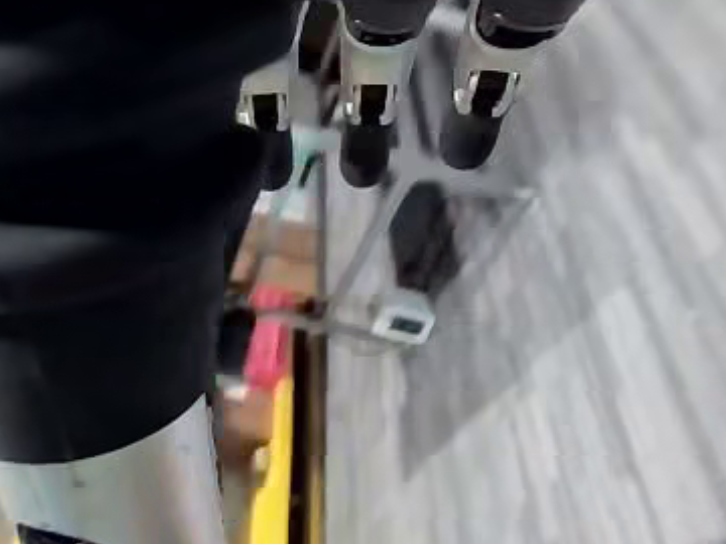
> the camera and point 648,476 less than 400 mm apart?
no
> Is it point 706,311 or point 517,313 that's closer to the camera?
Should be point 706,311.
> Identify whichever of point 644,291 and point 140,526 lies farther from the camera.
Point 644,291, I'd say.
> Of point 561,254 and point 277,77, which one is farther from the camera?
The farther one is point 561,254.
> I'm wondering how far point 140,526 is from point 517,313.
About 1363 mm.
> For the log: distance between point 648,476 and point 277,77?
It's about 992 mm.
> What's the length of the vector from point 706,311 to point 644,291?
~125 mm
